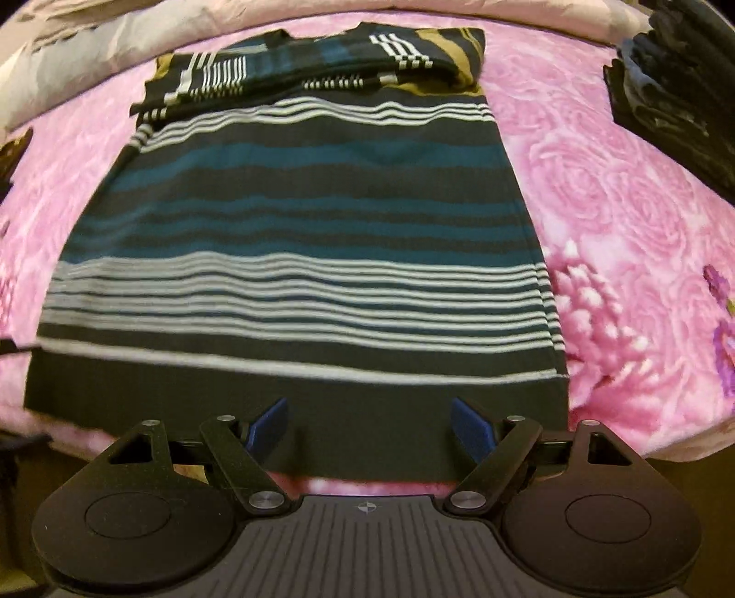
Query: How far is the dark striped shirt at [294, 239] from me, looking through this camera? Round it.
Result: about 23 cm
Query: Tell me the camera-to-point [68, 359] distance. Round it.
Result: about 20 cm
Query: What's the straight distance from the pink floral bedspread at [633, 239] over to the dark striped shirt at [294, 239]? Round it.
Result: about 27 cm
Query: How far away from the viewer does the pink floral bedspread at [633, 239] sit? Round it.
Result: about 21 cm
